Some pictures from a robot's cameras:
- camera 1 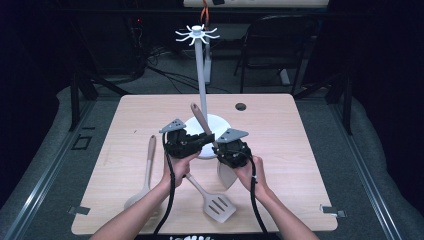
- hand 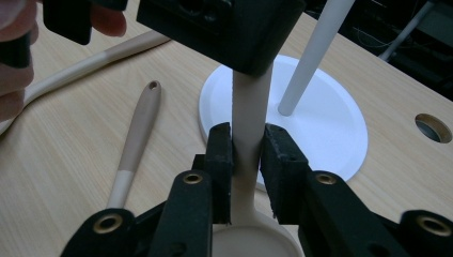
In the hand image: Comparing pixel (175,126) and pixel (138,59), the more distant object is pixel (138,59).
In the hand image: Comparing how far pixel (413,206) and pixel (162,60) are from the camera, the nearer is pixel (413,206).
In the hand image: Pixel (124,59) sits 12.3 inches from the camera.
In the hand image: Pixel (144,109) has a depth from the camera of 10.0 inches.
